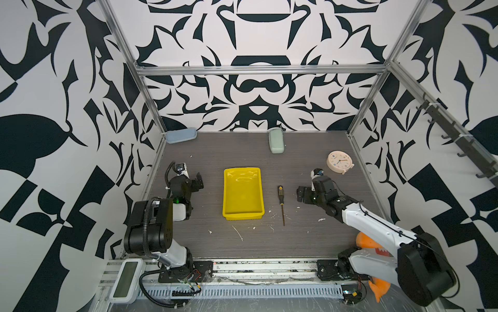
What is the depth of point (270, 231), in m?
0.856
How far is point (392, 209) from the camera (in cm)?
92.1
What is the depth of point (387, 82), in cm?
97.5
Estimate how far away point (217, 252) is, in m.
0.802
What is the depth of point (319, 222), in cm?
88.4
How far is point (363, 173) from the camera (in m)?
1.087
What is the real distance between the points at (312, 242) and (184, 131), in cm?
92.5
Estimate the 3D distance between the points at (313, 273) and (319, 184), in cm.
36.3
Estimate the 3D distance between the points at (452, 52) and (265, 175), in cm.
87.3
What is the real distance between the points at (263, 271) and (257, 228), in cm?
16.4
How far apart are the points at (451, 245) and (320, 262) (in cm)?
42.5
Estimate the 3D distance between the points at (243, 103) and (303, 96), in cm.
33.7
